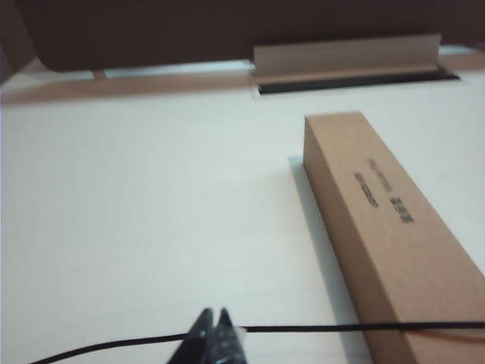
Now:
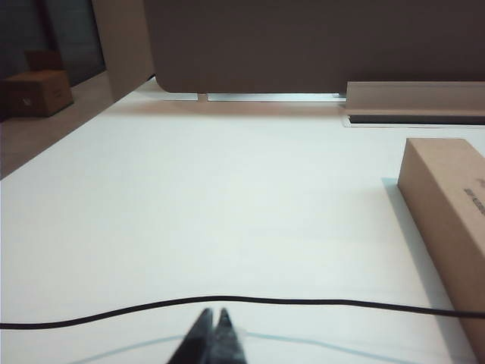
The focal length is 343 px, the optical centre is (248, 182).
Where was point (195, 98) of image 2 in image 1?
[91, 76]
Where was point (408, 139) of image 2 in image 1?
[306, 117]
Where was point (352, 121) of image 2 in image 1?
[261, 92]
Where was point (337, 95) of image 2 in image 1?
[246, 61]
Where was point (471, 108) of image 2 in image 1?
[377, 65]
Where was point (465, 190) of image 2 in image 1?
[355, 175]
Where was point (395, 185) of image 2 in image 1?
[301, 164]
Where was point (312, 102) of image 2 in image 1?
[222, 72]
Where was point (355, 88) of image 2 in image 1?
[263, 54]
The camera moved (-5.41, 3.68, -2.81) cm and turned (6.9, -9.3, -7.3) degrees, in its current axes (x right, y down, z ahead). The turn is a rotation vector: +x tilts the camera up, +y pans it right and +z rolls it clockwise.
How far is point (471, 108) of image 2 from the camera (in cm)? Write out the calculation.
Same point in image 1: (377, 65)
Lens distortion: small
Without the rotation = (377, 65) rotated by (-6.9, 9.3, 7.3) degrees = (452, 124)
Disparity in x = 452 - 471 = -19 px
Pixels from centre = 452 - 248 = 204 px
Depth = (focal length × move right - pixels from centre × move ahead) / disparity = (343 × (-5.41) - 204 × (-2.81)) / (-19) = (-1855.63 - (-573.24)) / (-19) = -1282.39 / (-19) = 67.5 cm
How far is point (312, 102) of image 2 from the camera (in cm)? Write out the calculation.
Same point in image 1: (222, 72)
Lens distortion: small
Without the rotation = (222, 72) rotated by (-6.9, 9.3, 7.3) degrees = (289, 117)
Disparity in x = 289 - 312 = -23 px
Pixels from centre = 289 - 248 = 41 px
Depth = (focal length × move right - pixels from centre × move ahead) / disparity = (343 × (-5.41) - 41 × (-2.81)) / (-23) = (-1855.63 - (-115.21)) / (-23) = -1740.42 / (-23) = 75.7 cm
